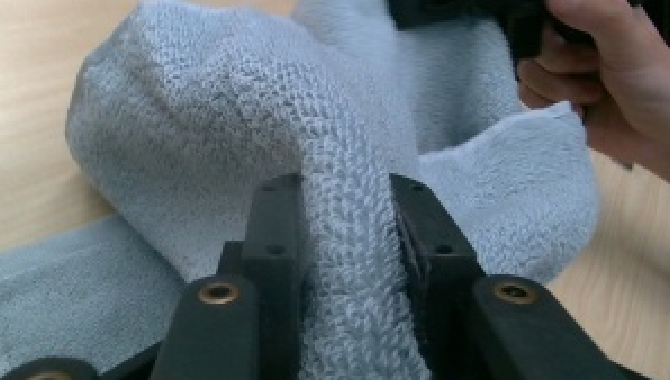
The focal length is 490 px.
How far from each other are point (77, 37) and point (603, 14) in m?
0.294

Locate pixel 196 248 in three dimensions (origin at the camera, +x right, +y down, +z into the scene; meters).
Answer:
(-0.050, 0.021, 0.174)

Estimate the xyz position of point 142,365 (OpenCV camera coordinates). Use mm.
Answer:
(-28, 26, 70)

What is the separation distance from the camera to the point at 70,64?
0.891ft

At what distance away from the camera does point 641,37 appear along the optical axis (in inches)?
9.96

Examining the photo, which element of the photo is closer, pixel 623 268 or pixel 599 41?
pixel 599 41

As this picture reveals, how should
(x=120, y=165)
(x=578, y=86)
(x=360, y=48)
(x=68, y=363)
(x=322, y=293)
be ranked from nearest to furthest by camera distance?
(x=68, y=363)
(x=322, y=293)
(x=120, y=165)
(x=360, y=48)
(x=578, y=86)

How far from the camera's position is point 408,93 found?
25.1cm

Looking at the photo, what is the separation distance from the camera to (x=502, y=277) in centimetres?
7.7

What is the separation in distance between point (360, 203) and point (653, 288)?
346mm

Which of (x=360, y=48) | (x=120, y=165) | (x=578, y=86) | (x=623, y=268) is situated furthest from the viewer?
(x=623, y=268)

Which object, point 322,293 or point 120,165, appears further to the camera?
point 120,165

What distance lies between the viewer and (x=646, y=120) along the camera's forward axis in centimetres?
28.4

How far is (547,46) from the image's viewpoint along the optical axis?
0.277m

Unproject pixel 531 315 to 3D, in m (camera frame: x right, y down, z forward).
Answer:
(0.027, 0.017, 0.069)

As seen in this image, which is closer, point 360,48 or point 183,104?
point 183,104

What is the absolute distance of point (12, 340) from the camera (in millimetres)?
160

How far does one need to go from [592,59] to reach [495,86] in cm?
6.8

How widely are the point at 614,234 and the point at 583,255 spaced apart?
0.193ft

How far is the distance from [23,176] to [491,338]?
214 mm

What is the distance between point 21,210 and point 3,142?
42 millimetres

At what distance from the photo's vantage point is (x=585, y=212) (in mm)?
164

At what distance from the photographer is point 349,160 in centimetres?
10.4
